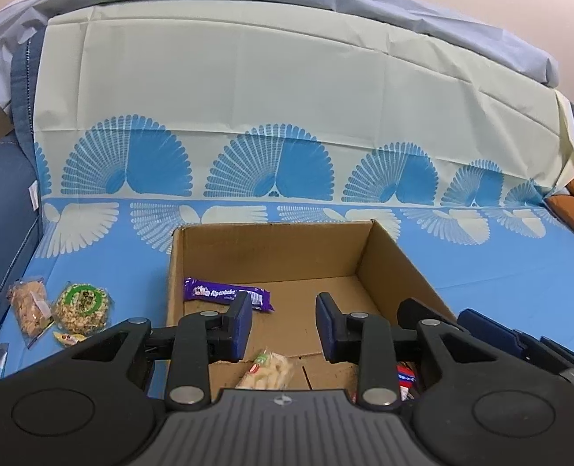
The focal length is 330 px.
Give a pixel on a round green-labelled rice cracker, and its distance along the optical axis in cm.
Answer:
(82, 308), 37.6 cm

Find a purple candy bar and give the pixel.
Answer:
(227, 292)

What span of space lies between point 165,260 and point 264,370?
29.1 centimetres

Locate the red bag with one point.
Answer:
[405,377]

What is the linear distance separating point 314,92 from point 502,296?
0.569 meters

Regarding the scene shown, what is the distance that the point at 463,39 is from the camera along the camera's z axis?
681 millimetres

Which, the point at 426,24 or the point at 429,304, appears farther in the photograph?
the point at 426,24

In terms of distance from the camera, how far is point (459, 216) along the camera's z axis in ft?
2.595

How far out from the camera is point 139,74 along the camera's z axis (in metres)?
0.520

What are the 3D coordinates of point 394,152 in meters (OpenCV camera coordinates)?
(0.255, -0.189, 0.728)

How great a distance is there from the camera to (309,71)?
0.609m

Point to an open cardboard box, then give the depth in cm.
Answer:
(275,241), 44.3 cm

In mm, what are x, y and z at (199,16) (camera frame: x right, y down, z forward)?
(-169, -413, 512)

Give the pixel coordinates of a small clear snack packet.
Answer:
(265,370)

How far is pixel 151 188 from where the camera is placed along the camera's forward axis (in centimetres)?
61.2

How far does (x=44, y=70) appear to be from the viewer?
0.447m

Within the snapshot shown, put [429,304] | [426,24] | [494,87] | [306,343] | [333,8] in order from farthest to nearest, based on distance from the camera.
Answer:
[494,87]
[426,24]
[333,8]
[306,343]
[429,304]

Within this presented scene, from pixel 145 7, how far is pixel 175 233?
467mm

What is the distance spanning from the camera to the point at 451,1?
0.696m

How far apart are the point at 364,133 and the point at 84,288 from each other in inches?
24.67

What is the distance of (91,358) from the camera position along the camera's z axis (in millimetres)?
72

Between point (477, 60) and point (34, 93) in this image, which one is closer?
point (34, 93)
